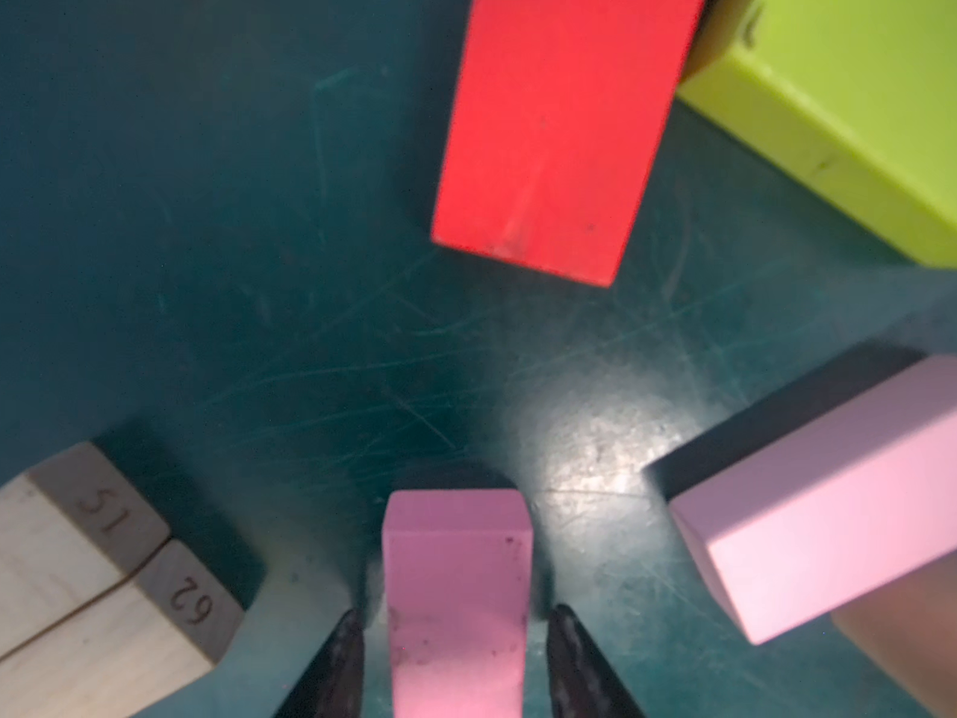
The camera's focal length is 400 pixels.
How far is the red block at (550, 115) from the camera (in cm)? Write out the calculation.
Real size ~ 3.0 cm
Endpoints: (457, 91), (660, 143)
Size in the image = sqrt((660 - 457)**2 + (143 - 91)**2) = 210 px
Depth = focal length * real size / size in the image = 400 * 3.0 / 210 = 5.7 cm
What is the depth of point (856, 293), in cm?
7.9
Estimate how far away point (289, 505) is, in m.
0.091
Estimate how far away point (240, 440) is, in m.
0.087
